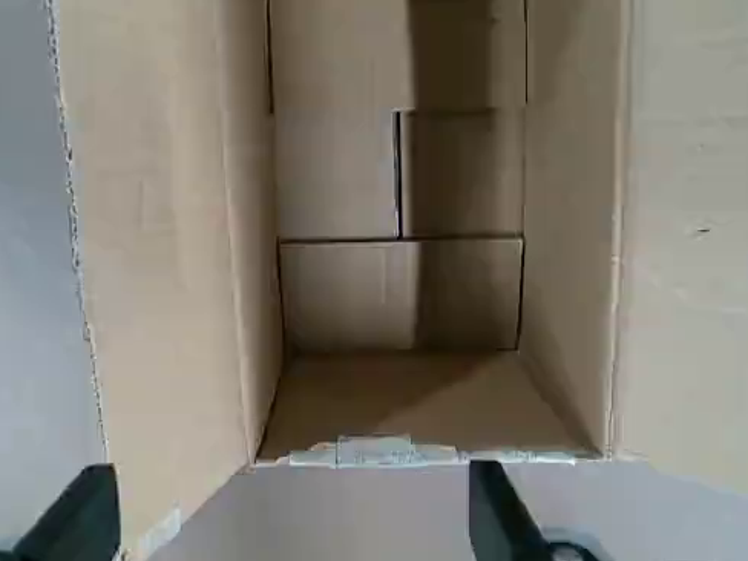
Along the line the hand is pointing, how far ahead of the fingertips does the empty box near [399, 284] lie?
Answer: Approx. 40.0 cm.
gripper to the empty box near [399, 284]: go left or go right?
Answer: Right.
